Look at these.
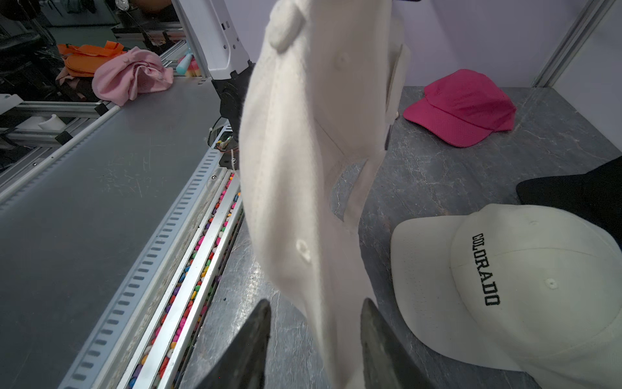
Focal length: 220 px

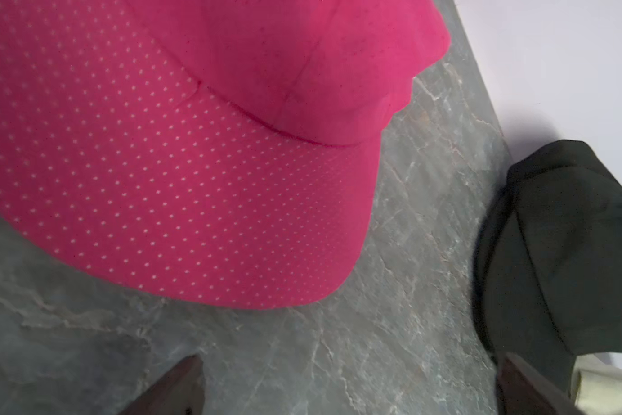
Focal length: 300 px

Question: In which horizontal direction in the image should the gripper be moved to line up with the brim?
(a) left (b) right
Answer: (a) left

